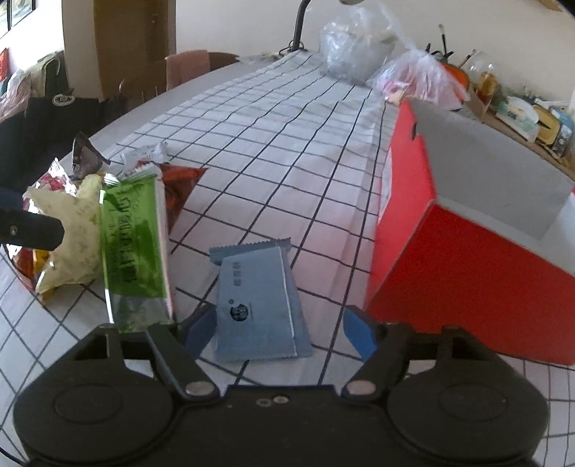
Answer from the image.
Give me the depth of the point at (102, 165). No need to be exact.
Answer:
28 centimeters.
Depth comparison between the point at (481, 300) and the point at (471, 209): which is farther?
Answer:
The point at (471, 209).
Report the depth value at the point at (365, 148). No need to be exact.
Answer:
37 centimeters.
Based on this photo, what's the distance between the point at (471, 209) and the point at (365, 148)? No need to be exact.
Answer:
17 centimeters.
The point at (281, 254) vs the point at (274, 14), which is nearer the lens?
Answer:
The point at (281, 254).
